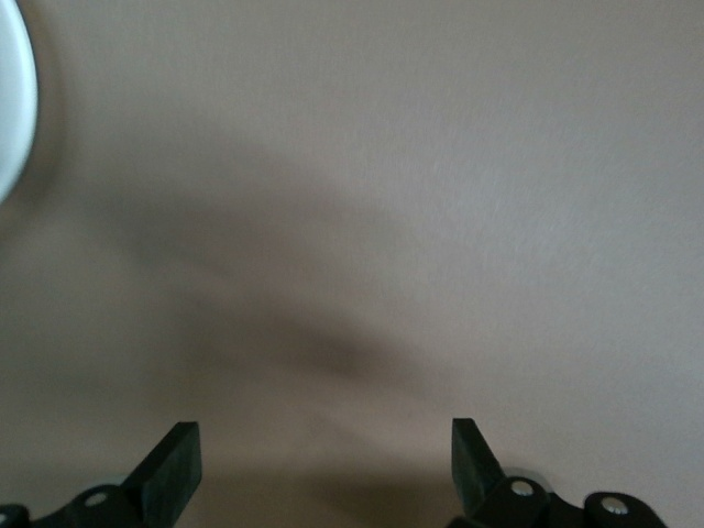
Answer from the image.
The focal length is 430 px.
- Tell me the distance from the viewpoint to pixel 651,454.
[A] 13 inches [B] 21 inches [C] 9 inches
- [C]
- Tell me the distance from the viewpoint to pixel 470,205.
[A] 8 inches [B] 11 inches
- [A]
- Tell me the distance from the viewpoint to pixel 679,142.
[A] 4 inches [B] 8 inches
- [B]
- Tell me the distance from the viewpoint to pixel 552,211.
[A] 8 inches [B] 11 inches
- [A]
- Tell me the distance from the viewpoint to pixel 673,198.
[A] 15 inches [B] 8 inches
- [B]
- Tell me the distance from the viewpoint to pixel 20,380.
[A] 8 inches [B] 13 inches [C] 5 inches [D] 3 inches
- [A]
